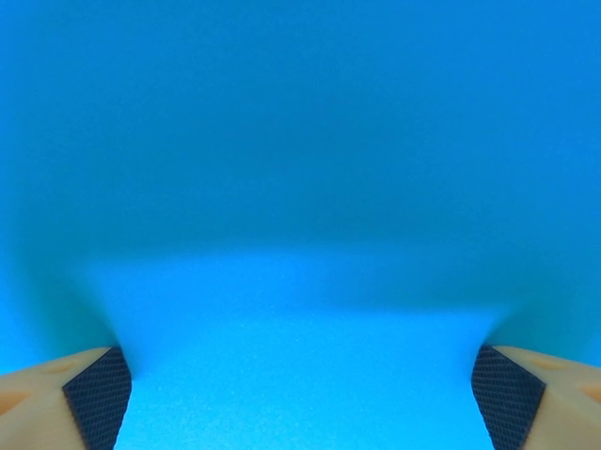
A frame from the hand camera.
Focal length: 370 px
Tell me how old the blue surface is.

I can't tell how old the blue surface is from a photo.

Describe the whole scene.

A plain, smooth blue surface fills nearly the entire view, with a darker shaded area across the upper part and a brighter area below. Two beige gripper fingers with dark textured pads reach in from the lower left and lower right corners. Nothing is held between them.

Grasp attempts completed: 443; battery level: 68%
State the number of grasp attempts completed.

443 grasp attempts have been completed.

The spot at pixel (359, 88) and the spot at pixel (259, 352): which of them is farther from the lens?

Given the spot at pixel (359, 88) and the spot at pixel (259, 352), the farther one from the lens is the spot at pixel (259, 352).

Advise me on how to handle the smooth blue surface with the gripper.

Approach it slowly and touch it only lightly, since it looks smooth and offers no obvious edge to grip.

